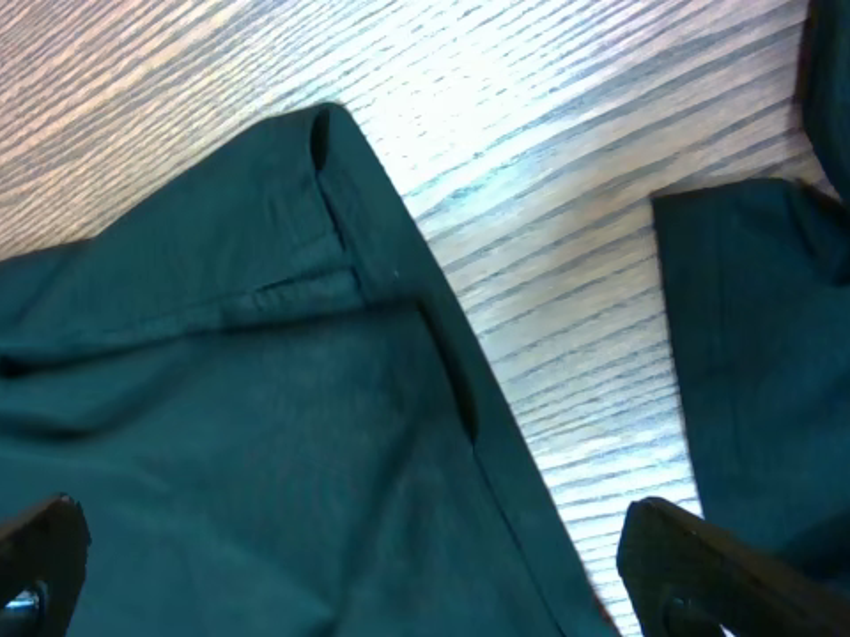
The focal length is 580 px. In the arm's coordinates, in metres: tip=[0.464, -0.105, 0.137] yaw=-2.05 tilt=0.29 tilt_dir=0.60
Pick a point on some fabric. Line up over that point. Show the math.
Fabric: pixel (792, 266)
Where the gripper would land: (446, 306)
Error right in the image ≈ 0.112 m
Error up in the image ≈ 0.025 m
Image right, in the arm's axes = (cos(yaw), sin(yaw)) = (cos(-2.05), sin(-2.05)) = (-0.461, -0.887)
Image up, in the arm's axes = (-sin(yaw), cos(yaw)) = (0.887, -0.461)
Move = error right × image right + error up × image up = 0.112 × (-0.461, -0.887) + 0.025 × (0.887, -0.461) = (-0.029, -0.111) m
New position = tip + move = (0.464, -0.105) + (-0.029, -0.111) = (0.435, -0.216) m
Length of the move = √((-0.029)² + (-0.111)²) = 0.115 m
Already lined up (within 0.02 m)? 0.115 ≥ 0.02, so no
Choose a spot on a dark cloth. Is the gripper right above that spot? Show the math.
Dark cloth: pixel (209, 370)
Where the gripper would land: (446, 306)
Error right in the image ≈ -0.105 m
Error up in the image ≈ -0.037 m
Image right, in the arm's axes = (cos(yaw), sin(yaw)) = (cos(-2.05), sin(-2.05)) = (-0.461, -0.887)
Image up, in the arm's axes = (-sin(yaw), cos(yaw)) = (0.887, -0.461)
Move = error right × image right + error up × image up = -0.105 × (-0.461, -0.887) + (-0.037) × (0.887, -0.461) = (0.016, 0.110) m
New position = tip + move = (0.464, -0.105) + (0.016, 0.110) = (0.480, 0.005) m
Length of the move = √(0.016² + 0.110²) = 0.111 m
Lined up (within 0.02 m)? 0.111 ≥ 0.02, so no
